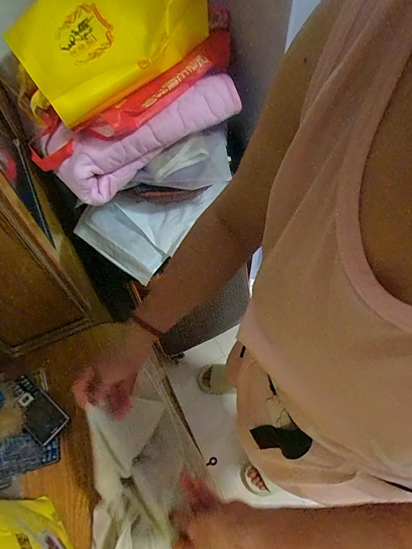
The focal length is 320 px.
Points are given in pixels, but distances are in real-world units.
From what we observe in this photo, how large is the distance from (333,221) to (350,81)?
3.17 inches

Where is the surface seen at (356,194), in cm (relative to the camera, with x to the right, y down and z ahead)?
(9.2, -4.9, 19.7)

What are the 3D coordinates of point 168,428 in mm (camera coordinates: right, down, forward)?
(-64, 259, 541)

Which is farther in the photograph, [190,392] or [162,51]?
[190,392]

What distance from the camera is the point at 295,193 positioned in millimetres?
238

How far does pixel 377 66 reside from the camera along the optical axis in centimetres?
17.0

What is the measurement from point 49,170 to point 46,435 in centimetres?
56.2

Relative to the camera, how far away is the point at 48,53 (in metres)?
0.69

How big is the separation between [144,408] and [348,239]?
1.503ft

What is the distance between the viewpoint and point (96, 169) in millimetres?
689

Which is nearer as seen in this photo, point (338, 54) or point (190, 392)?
point (338, 54)

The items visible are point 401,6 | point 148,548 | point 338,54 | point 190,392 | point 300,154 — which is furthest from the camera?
point 190,392

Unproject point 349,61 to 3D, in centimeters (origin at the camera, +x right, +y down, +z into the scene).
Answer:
(8.0, -11.9, 17.9)

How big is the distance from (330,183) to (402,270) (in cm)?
6.9

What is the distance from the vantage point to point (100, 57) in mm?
696

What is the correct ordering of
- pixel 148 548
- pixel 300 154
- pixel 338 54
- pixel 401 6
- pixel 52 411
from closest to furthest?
1. pixel 401 6
2. pixel 338 54
3. pixel 300 154
4. pixel 148 548
5. pixel 52 411

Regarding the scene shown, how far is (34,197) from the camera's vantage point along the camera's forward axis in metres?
0.77

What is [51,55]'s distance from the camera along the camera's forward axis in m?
0.70

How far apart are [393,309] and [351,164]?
0.09m

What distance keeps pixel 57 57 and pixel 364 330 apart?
837 mm

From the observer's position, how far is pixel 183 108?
0.70 metres

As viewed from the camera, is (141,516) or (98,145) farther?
(98,145)

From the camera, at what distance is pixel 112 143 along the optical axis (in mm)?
677
